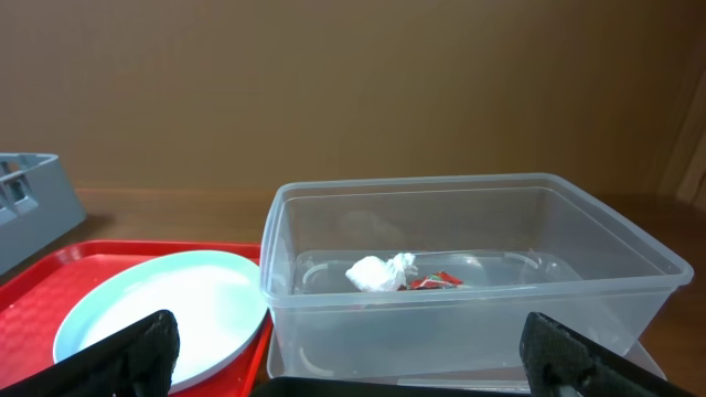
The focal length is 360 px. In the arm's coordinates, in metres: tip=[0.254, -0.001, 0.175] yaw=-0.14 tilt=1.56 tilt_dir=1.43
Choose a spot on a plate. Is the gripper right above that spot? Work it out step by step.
Plate: at (200, 285)
Where the gripper would land: below the image
Gap right in the image ≈ -0.164 m
Gap up in the image ≈ 0.236 m
Image right, in the arm's axes = (cos(yaw), sin(yaw)) = (cos(-0.14), sin(-0.14)) = (0.990, -0.140)
Image up, in the arm's axes = (-sin(yaw), cos(yaw)) = (0.140, 0.990)
Move = gap right × image right + gap up × image up = -0.164 × (0.990, -0.140) + 0.236 × (0.140, 0.990) = (-0.129, 0.257) m
Target = tip + move = (0.254, -0.001) + (-0.129, 0.257) = (0.125, 0.256) m
Distance to move = √((-0.129)² + 0.257²) = 0.288 m
Lined up (within 0.02 m)? 0.288 ≥ 0.02, so no
